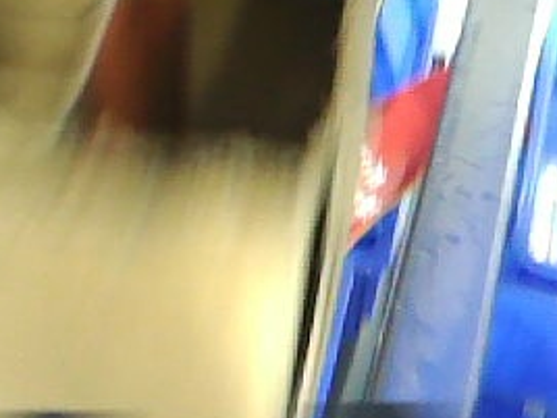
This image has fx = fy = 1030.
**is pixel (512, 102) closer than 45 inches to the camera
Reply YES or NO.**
YES

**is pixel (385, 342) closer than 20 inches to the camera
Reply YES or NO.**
YES

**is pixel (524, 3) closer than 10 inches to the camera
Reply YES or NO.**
NO

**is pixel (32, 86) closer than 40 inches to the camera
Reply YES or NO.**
YES

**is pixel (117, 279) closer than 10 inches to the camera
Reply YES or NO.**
YES

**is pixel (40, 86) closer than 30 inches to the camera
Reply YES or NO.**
YES

